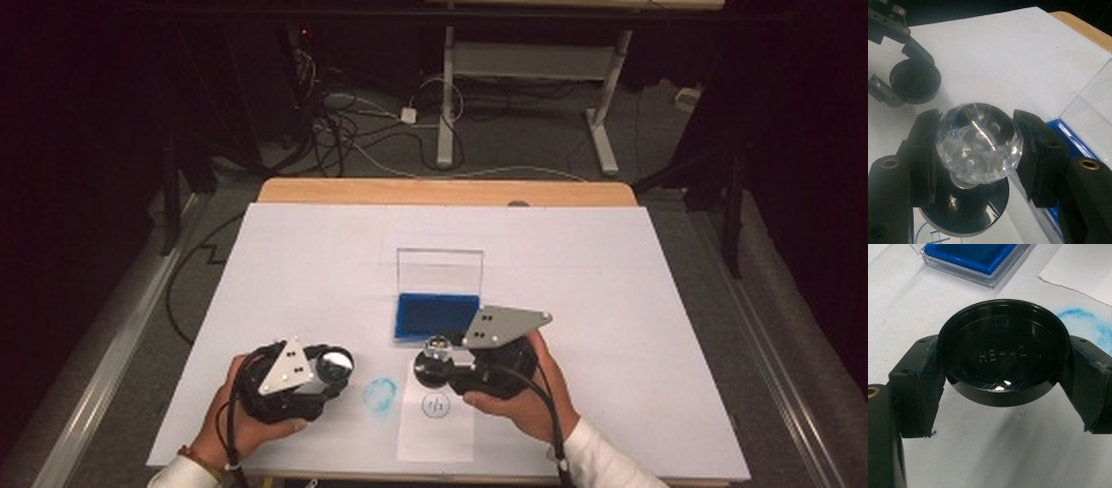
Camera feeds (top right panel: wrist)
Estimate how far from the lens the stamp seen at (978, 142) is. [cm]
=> That's 8.2cm.
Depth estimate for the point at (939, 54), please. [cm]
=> 36.8cm.
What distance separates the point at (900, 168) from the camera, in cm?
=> 6.5cm.
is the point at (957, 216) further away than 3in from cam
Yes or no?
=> Yes.
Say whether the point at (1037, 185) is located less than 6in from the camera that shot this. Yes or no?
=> Yes.
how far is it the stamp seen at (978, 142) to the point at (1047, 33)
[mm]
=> 441mm
